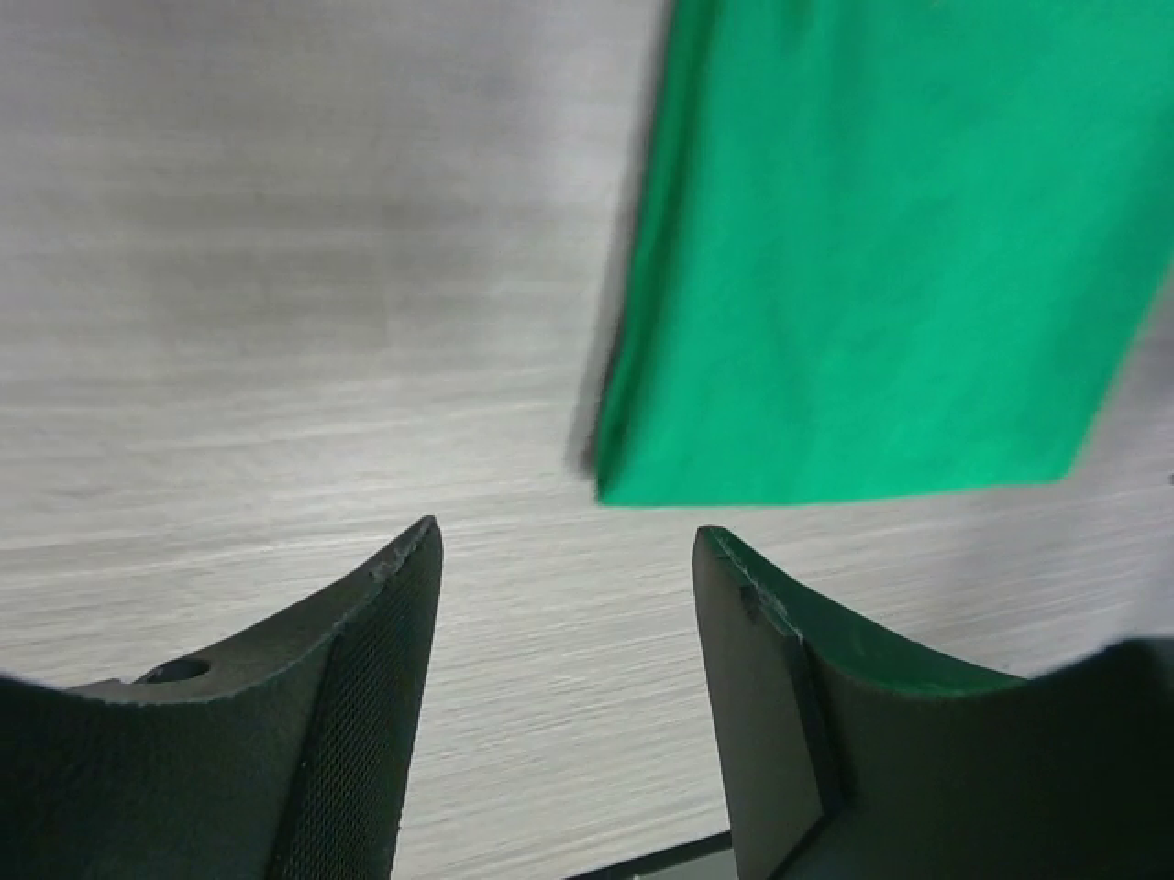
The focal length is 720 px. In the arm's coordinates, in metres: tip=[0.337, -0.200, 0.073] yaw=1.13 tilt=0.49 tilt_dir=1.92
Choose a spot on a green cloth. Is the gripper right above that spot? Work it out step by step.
Green cloth: pixel (903, 248)
Where the gripper would land: (494, 400)
Gap right in the image ≈ 0.118 m
Gap up in the image ≈ 0.037 m
Image right, in the arm's axes = (cos(yaw), sin(yaw)) = (cos(1.13), sin(1.13)) = (0.427, 0.904)
Image up, in the arm's axes = (-sin(yaw), cos(yaw)) = (-0.904, 0.427)
Move = gap right * image right + gap up * image up = 0.118 * (0.427, 0.904) + 0.037 * (-0.904, 0.427) = (0.017, 0.122) m
New position = tip + move = (0.337, -0.200) + (0.017, 0.122) = (0.354, -0.078) m
Distance to move = sqrt(0.017^2 + 0.122^2) = 0.123 m
Lined up (within 0.02 m)? 0.123 >= 0.02, so no
